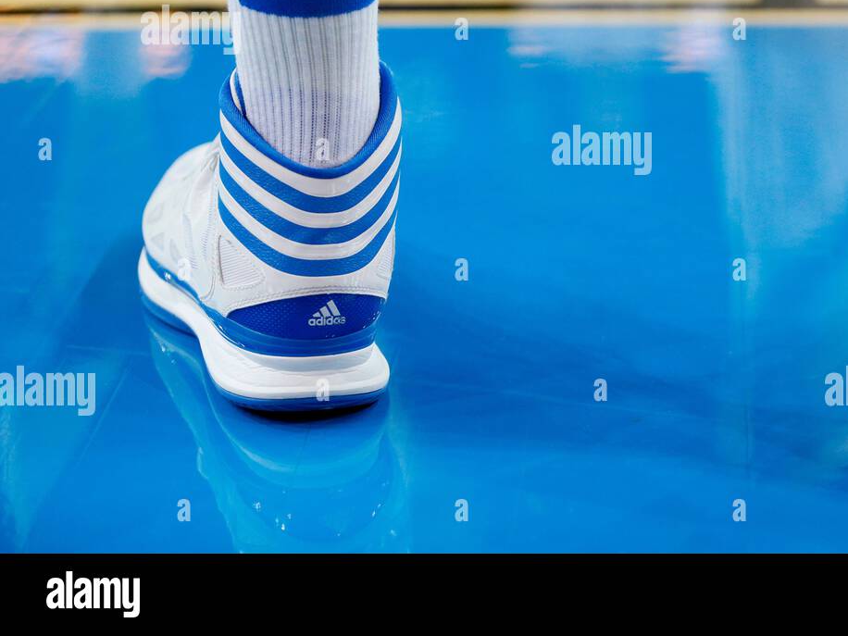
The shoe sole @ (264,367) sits 102 cm from the camera.
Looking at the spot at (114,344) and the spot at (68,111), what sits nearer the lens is the spot at (114,344).
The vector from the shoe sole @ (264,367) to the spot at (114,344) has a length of 11 cm.
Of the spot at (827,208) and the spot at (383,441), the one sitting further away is the spot at (827,208).
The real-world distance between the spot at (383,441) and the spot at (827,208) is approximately 31 cm.
